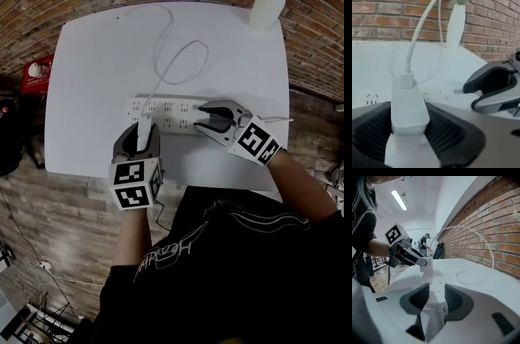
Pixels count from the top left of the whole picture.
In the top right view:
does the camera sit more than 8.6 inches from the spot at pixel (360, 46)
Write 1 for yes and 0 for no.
1

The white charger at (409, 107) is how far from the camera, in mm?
99

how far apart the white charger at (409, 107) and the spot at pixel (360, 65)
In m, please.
0.254

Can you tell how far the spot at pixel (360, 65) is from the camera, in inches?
9.9

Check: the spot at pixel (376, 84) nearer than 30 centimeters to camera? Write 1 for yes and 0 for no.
1

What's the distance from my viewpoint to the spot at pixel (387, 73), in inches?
9.9

